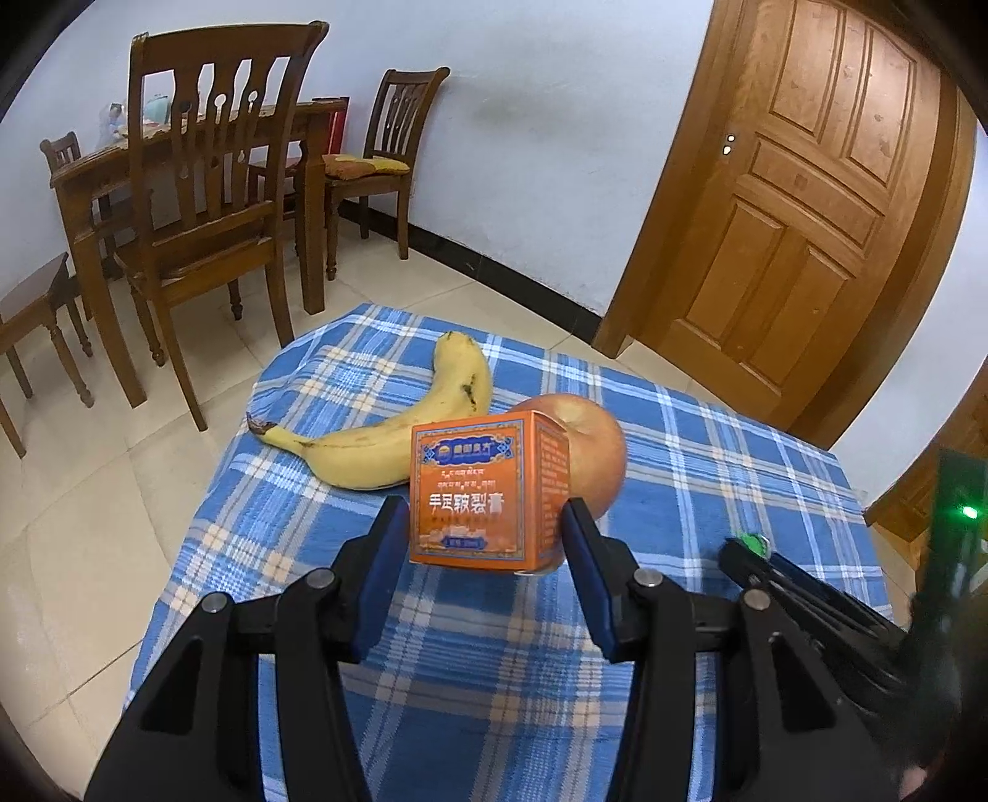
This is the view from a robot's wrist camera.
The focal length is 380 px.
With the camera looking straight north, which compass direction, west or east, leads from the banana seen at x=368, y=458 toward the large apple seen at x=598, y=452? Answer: east
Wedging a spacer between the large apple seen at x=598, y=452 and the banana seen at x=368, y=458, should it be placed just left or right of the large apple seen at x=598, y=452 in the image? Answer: left
